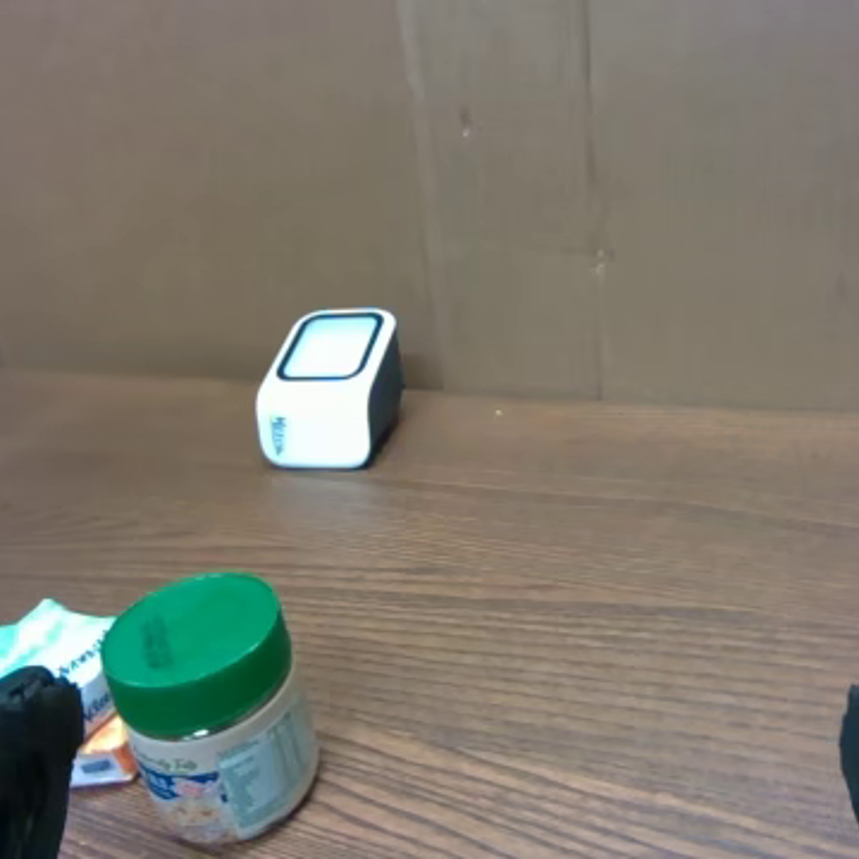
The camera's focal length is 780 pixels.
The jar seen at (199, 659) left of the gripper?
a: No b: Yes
b
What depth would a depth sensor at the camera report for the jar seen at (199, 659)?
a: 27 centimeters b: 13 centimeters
a
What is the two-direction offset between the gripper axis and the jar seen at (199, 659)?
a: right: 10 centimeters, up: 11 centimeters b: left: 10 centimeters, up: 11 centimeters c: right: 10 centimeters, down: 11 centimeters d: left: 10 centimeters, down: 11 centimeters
d
